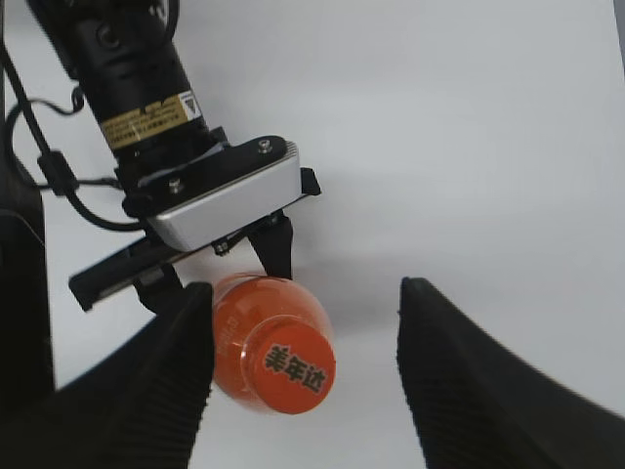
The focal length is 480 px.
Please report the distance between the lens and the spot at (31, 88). About 38.5 centimetres
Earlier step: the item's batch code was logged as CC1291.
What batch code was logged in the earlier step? The batch code logged was CC1291.
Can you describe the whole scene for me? An orange bottle with Chinese characters on its orange cap stands on a plain pale surface, seen from above. A black and white robotic arm with cables reaches in from the upper left, and two dark, blurry gripper fingers show at the bottom. The left edge of the view is dark.
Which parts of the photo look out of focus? The dark gripper fingers at the bottom.
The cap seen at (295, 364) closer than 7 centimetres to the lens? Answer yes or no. No
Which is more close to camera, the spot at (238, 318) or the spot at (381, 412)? The spot at (238, 318)
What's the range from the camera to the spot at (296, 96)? About 43.0 centimetres
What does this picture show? It shows an orange-capped bottle on a pale surface, with a black and white robotic arm beside it and dark gripper fingers in the foreground.
